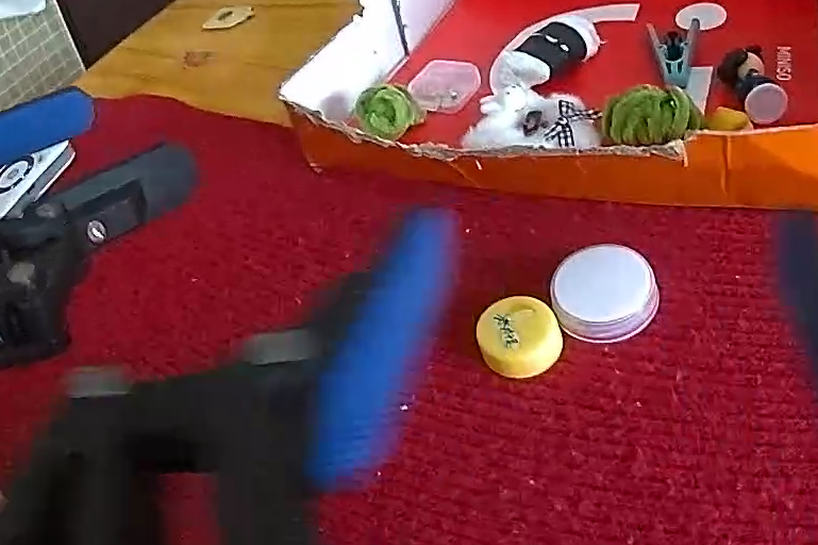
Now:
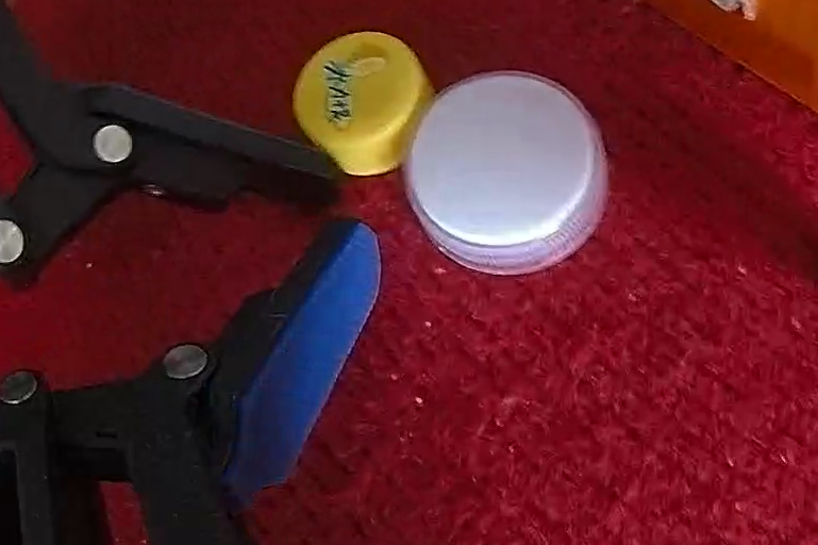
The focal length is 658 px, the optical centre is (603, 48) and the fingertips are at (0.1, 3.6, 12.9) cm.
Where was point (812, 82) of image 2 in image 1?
[720, 186]
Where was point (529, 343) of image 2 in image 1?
[668, 353]
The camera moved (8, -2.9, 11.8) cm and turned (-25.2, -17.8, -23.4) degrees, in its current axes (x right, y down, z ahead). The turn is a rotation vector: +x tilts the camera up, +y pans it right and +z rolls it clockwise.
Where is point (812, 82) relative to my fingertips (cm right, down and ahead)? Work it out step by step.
Match in image 1: (720, 186)
Lens distortion: small
Corrected for the turn = (720, 186) rotated by (25.2, 17.8, 23.4) degrees = (934, -19)
Parallax in x = 934 − 812 = 122 px
Pixels from centre = 934 − 603 = 331 px
Depth = (focal length × move right − pixels from centre × move ahead) ÷ parallax = (658 × 8 − 331 × 11.8) ÷ 122 = (5264 − 3905.8) ÷ 122 = 1358.2 ÷ 122 = 11.1 cm
Right of the camera ≈ 3.7 cm
Down from the camera ≈ 0.6 cm
Offset = (right, down, depth) − fingertips = (3.7, 0.6, 11.1) − (0.1, 3.6, 12.9) = (3.6, -3.0, -1.8) cm
If I closed now, would that point be between the fingertips? no
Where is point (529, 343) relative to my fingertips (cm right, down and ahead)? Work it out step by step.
Match in image 1: (668, 353)
Lens distortion: significant, but it mostly cancels in the depth
Corrected for the turn = (668, 353) rotated by (25.2, 17.8, 23.4) degrees = (799, 98)
Parallax in x = 799 − 529 = 270 px
Pixels from centre = 799 − 603 = 196 px
Depth = (focal length × move right − pixels from centre × move ahead) ÷ parallax = (658 × 8 − 196 × 11.8) ÷ 270 = (5264 − 2312.8) ÷ 270 = 2951.2 ÷ 270 = 10.9 cm
Right of the camera ≈ -1.3 cm
Down from the camera ≈ 5.3 cm
Offset = (right, down, depth) − fingertips = (-1.3, 5.3, 10.9) − (0.1, 3.6, 12.9) = (-1.4, 1.7, -2.0) cm
If I closed now, would that point be between the fingertips? maybe
